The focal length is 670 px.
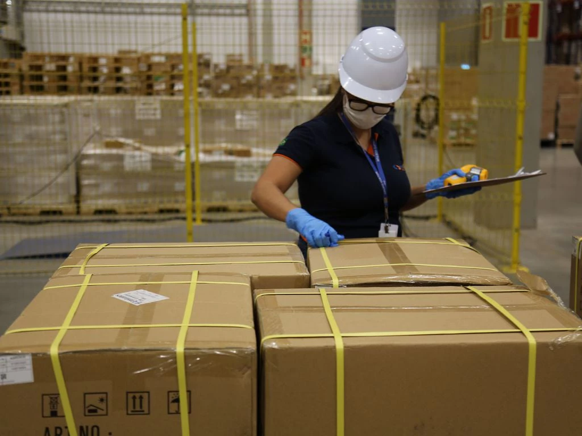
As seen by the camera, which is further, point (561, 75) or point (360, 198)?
point (561, 75)

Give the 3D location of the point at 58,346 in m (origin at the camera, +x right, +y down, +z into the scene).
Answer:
(-0.50, 0.27, 1.42)

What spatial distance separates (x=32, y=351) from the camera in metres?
1.39

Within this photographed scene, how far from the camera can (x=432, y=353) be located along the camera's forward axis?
1466 millimetres

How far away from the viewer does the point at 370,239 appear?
2.41 metres

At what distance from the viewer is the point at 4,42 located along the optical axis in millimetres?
7543

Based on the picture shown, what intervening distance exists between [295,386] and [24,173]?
255 inches

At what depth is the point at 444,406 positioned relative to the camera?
1.48m

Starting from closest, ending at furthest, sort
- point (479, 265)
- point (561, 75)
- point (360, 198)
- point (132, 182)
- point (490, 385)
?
1. point (490, 385)
2. point (479, 265)
3. point (360, 198)
4. point (132, 182)
5. point (561, 75)

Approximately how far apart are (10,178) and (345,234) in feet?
18.2

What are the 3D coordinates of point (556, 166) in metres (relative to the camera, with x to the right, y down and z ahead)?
(4.87, -0.94, 12.23)

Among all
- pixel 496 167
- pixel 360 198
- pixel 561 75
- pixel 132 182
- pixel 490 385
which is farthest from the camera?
pixel 561 75

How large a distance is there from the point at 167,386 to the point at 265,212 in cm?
143

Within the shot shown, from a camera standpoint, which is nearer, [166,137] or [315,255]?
[315,255]

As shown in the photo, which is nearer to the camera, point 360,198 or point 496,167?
point 360,198

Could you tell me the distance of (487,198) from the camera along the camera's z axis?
688 centimetres

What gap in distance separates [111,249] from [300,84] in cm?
678

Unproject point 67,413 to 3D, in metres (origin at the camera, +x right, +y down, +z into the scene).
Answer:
(-0.47, 0.41, 1.41)

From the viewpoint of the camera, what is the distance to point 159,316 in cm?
159

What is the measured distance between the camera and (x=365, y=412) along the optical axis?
1.46 m

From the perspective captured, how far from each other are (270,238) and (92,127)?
252cm

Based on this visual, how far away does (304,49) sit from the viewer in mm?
10828

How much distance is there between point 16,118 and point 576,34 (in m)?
14.5
